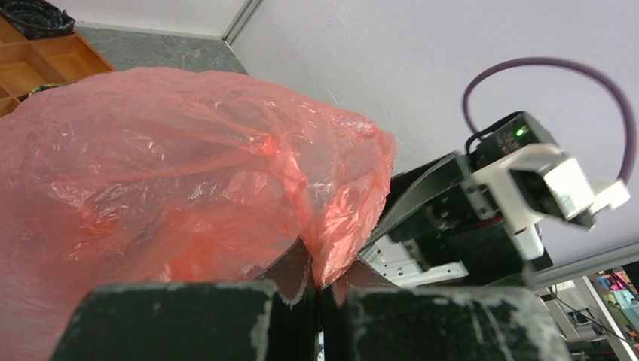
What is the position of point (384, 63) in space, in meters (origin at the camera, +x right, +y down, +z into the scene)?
(0.149, -0.294, 0.806)

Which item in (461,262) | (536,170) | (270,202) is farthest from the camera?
(461,262)

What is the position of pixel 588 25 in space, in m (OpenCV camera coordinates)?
(0.489, -0.291, 0.598)

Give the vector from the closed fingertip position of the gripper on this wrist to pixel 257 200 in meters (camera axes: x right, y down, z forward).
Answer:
(-0.031, -0.009, 0.010)

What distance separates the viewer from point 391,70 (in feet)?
2.631

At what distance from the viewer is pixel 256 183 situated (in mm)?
160

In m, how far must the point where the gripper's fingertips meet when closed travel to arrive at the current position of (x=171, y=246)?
0.076

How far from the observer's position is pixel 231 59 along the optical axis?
0.947 meters

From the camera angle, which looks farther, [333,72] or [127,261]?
[333,72]

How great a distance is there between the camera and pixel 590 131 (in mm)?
641

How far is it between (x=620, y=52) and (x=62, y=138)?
2.695 ft

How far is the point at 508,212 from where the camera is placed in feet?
0.841

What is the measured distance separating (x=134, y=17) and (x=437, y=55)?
69.7 cm

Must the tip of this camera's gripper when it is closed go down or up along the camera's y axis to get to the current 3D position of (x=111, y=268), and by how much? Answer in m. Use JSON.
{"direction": "down", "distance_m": 0.024}

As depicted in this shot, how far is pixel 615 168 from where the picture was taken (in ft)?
2.094

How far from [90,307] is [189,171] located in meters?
0.142

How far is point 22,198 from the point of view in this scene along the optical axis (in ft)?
0.512

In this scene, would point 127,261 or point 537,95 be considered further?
point 537,95

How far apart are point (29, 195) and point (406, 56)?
0.769 m

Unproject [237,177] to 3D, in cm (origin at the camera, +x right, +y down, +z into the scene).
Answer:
(-4.3, -0.2, 16.2)

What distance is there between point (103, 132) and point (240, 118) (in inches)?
2.79

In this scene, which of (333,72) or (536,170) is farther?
(333,72)

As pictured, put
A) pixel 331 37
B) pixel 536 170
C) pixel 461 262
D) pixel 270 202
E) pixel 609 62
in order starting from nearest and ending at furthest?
pixel 270 202, pixel 536 170, pixel 461 262, pixel 609 62, pixel 331 37

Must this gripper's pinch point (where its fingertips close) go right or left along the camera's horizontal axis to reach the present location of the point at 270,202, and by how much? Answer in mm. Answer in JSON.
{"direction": "left", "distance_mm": 24}

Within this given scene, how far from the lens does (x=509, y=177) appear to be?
255 millimetres

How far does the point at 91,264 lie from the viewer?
0.159 metres

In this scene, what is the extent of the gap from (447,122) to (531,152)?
538mm
